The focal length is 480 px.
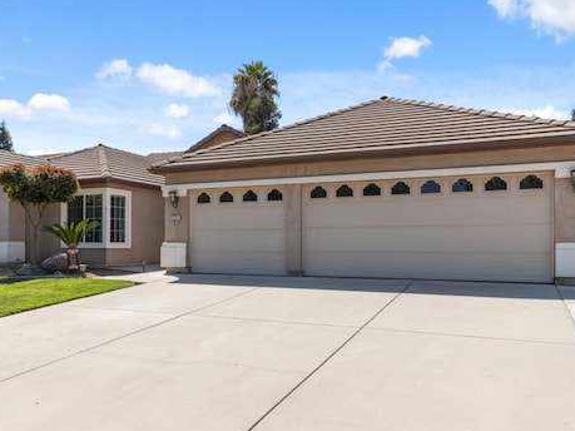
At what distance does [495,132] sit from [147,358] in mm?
9310

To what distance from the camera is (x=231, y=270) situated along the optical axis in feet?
43.9

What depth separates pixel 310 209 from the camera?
1269 centimetres

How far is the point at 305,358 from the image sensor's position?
18.1 ft

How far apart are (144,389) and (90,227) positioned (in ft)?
37.8

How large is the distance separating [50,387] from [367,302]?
566 cm

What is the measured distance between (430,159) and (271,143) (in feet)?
14.9

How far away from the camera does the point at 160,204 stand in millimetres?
18604

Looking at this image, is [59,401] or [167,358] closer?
[59,401]

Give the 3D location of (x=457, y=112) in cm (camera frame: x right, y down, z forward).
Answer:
(454, -276, 1312)

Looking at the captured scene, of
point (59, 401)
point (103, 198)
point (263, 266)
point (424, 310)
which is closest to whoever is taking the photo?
point (59, 401)

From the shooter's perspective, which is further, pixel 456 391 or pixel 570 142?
pixel 570 142

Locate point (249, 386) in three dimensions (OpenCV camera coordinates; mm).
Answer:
(-369, 1667, 4633)

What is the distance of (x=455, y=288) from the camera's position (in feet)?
33.7

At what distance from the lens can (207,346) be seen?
6.08 meters

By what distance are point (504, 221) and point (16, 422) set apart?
33.9ft

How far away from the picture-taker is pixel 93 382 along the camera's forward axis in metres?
4.77

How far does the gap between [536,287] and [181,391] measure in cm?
859

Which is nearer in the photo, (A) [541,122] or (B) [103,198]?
(A) [541,122]

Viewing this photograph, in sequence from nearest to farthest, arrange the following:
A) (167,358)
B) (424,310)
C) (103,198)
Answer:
1. (167,358)
2. (424,310)
3. (103,198)

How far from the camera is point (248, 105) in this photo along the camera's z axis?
34029 millimetres

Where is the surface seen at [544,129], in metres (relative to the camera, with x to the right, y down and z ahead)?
(5.65, -1.89, 10.92)

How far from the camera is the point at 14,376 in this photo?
4995 millimetres
